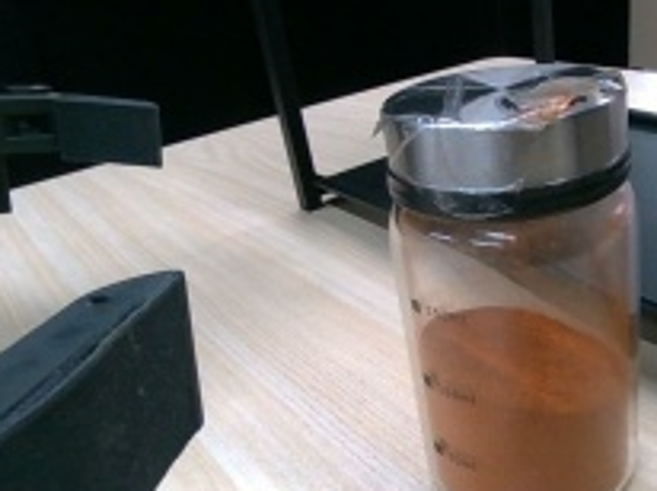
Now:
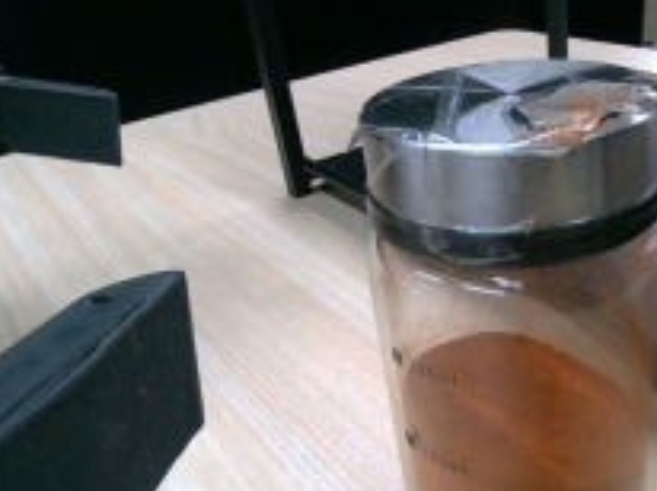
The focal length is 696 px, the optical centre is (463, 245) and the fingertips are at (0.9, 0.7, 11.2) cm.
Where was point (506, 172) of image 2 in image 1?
[500, 144]
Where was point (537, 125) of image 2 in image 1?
[522, 108]
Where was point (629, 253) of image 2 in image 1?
[601, 213]
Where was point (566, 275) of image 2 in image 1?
[550, 229]
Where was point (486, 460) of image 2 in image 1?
[491, 391]
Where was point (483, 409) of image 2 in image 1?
[487, 348]
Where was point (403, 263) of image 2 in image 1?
[418, 228]
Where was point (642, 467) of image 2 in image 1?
[622, 398]
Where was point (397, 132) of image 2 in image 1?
[413, 118]
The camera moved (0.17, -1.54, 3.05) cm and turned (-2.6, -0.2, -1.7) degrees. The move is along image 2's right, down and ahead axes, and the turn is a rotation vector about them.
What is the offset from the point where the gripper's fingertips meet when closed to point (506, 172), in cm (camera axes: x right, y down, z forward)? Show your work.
Same point in image 1: (500, 144)
Lens distortion: small
Without the rotation = (500, 144) rotated by (2.6, 0.2, 1.7) degrees = (506, 113)
Shift in y = 113 - 172 = -59 px
Pixels from centre = 113 - 245 = -132 px
Depth = (focal length * move down - pixels from centre * move ahead) / shift = (696 * (-1.54) - (-132) * 3.05) / (-59) = (-1071.84 - (-402.6)) / (-59) = -669.24 / (-59) = 11.3 cm
Right of the camera = (x - centre x) * depth / focal length = (506 - 463) * 11.3 / 696 = 0.7 cm
Down from the camera = (y - centre y) * depth / focal length = (172 - 245) * 11.3 / 696 = -1.2 cm
Offset = (right, down, depth) - fingertips = (0.7, -1.2, 11.3) - (0.9, 0.7, 11.2) = (-0.2, -1.9, 0.1) cm
Would the fingertips close on that exact spot? maybe
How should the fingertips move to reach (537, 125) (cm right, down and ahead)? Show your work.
Same point in image 1: (522, 108)
Lens distortion: small
Without the rotation = (522, 108) rotated by (2.6, 0.2, 1.7) degrees = (530, 77)
Shift in y = 77 - 125 = -48 px
Pixels from centre = 77 - 245 = -168 px
Depth = (focal length * move down - pixels from centre * move ahead) / shift = (696 * (-1.54) - (-168) * 3.05) / (-48) = (-1071.84 - (-512.4)) / (-48) = -559.44 / (-48) = 11.7 cm
Right of the camera = (x - centre x) * depth / focal length = (537 - 463) * 11.7 / 696 = 1.2 cm
Down from the camera = (y - centre y) * depth / focal length = (125 - 245) * 11.7 / 696 = -2.0 cm
Offset = (right, down, depth) - fingertips = (1.2, -2.0, 11.7) - (0.9, 0.7, 11.2) = (0.3, -2.7, 0.5) cm
Would the fingertips close on that exact spot? no
